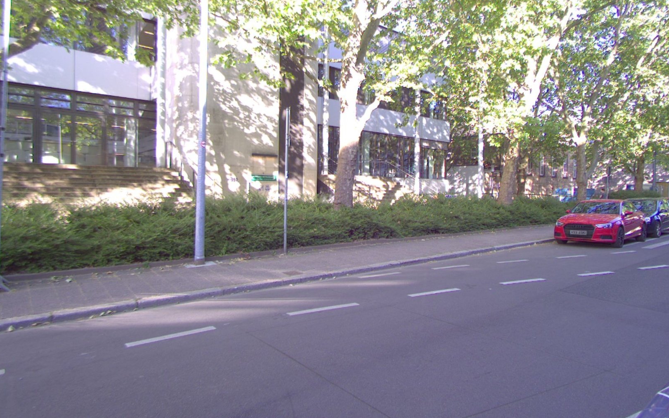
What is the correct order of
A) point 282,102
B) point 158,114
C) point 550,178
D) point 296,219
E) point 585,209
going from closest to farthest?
point 296,219, point 585,209, point 158,114, point 282,102, point 550,178

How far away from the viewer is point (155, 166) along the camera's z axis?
52.6ft

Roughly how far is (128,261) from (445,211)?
33.9ft

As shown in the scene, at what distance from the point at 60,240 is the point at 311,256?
4590 mm

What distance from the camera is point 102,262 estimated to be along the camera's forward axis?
23.9ft

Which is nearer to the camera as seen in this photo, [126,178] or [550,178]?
[126,178]

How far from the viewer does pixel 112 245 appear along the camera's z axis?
7.39m

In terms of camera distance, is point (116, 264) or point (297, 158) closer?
point (116, 264)

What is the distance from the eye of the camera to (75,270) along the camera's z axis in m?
6.95

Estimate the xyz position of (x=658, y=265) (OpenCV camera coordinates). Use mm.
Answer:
(6816, 1147, 8551)

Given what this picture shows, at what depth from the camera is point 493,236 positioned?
44.4 ft

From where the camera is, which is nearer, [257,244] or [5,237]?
[5,237]

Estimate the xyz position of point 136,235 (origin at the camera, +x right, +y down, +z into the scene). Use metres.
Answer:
(-3.77, 0.48, 7.90)

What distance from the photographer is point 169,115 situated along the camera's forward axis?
17.1 meters

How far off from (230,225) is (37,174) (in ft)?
27.4

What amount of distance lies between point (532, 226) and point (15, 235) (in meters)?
16.7

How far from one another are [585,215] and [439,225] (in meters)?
4.37

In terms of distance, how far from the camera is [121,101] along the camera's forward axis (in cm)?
2068

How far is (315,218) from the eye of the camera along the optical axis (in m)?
10.6

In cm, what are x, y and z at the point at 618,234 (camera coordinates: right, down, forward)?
(829, 70, 1183)

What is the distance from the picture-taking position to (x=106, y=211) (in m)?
8.28

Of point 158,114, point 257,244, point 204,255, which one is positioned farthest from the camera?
point 158,114

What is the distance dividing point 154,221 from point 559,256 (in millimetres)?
9373
